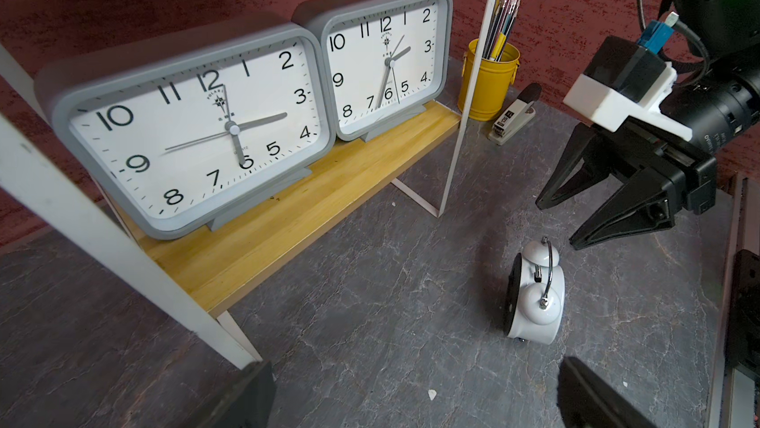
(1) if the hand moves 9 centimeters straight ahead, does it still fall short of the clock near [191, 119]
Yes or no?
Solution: yes
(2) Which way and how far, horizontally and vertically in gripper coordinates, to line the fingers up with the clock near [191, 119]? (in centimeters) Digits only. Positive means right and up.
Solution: (-13.5, 4.8)
